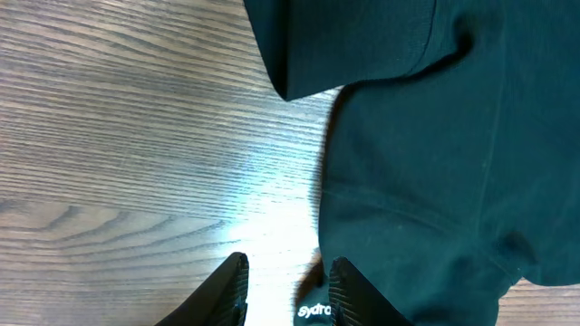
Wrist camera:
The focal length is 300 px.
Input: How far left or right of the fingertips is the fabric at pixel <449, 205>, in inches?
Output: Approximately 4.4 inches right.
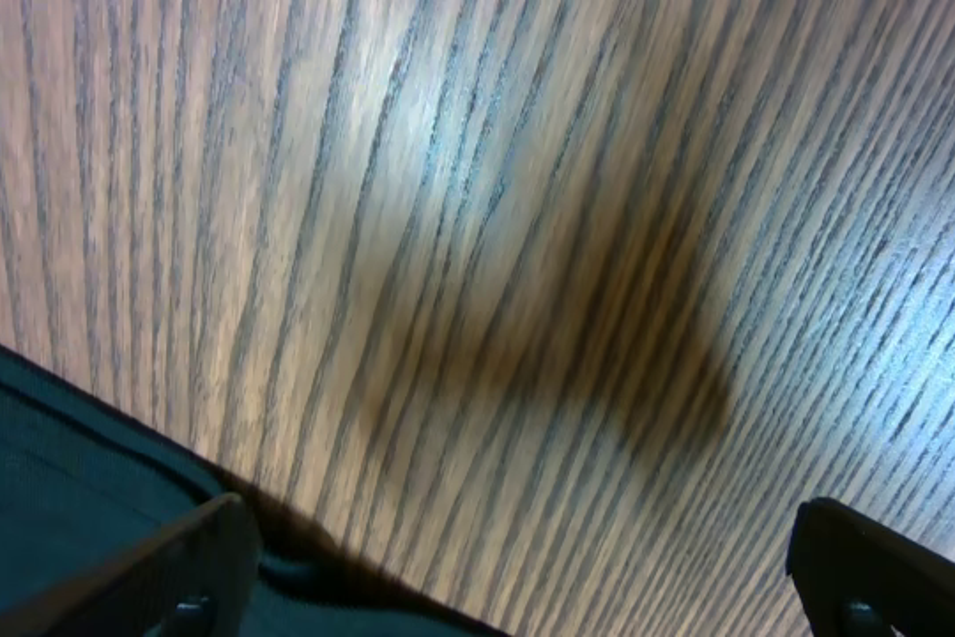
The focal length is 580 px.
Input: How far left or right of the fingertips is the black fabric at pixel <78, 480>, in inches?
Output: Approximately 4.6 inches left.
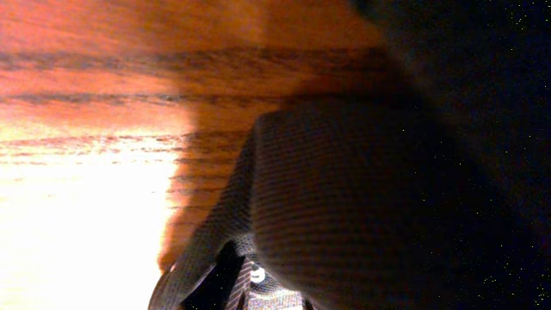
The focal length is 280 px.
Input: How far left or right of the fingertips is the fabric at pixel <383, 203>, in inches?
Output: Approximately 0.8 inches right.
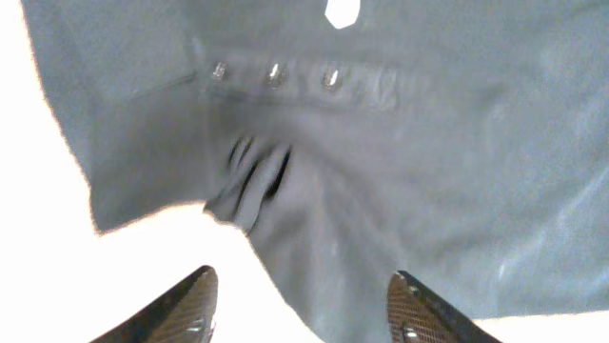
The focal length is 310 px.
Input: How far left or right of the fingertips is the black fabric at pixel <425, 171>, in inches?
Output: Approximately 3.7 inches right.
